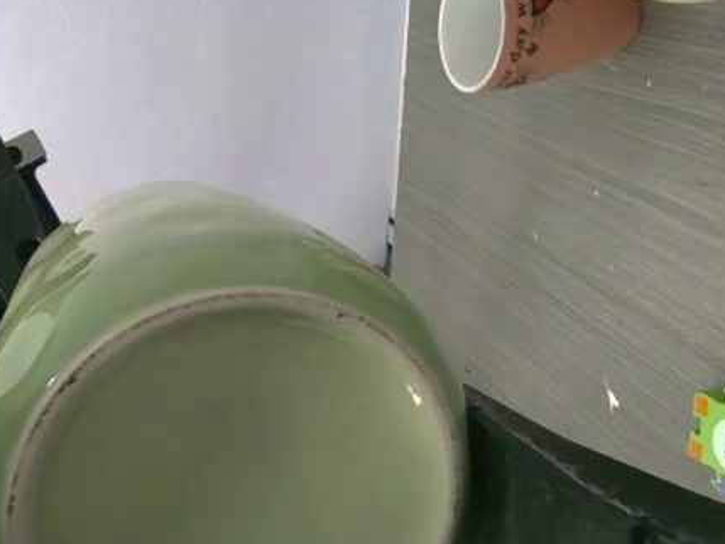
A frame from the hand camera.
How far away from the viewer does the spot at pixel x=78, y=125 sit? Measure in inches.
26.3 inches
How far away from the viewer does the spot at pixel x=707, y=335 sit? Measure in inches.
16.2 inches
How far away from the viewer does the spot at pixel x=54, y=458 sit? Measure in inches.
3.7 inches
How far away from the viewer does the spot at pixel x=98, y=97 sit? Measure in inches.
26.1 inches
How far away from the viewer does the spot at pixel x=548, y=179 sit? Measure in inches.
20.3 inches
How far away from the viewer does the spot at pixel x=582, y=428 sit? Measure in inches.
20.3 inches
